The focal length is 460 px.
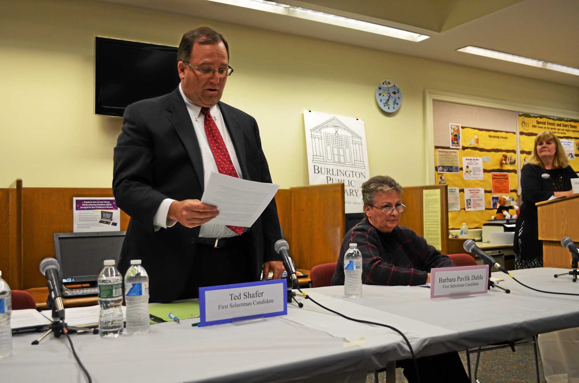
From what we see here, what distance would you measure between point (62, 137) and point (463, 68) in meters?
4.35

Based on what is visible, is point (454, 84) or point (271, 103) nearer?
point (271, 103)

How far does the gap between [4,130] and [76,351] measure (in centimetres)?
274

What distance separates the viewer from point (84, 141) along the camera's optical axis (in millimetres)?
3438

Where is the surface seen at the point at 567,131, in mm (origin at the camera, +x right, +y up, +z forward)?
(3883, 844, 6496)

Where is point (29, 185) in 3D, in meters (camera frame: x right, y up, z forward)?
(-1.80, 0.04, 3.22)

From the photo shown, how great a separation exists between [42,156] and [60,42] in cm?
84

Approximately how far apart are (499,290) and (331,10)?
274 centimetres

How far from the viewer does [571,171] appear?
3.73m

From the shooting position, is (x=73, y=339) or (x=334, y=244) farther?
(x=334, y=244)

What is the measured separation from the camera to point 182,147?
60.4 inches

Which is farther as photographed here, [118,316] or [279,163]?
[279,163]

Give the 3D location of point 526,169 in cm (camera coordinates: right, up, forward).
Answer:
(189, 17, 371)

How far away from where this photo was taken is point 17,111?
324 cm

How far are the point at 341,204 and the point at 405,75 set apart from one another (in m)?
2.26

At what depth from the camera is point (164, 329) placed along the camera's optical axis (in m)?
1.23

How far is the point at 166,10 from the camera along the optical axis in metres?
3.73

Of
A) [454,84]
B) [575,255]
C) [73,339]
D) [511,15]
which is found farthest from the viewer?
[454,84]

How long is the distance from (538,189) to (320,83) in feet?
6.96

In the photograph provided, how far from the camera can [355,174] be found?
4566 mm

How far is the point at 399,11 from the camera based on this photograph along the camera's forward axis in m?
4.11

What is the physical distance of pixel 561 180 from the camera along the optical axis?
3.71 meters

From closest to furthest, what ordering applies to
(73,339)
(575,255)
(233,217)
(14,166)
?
(73,339)
(233,217)
(575,255)
(14,166)
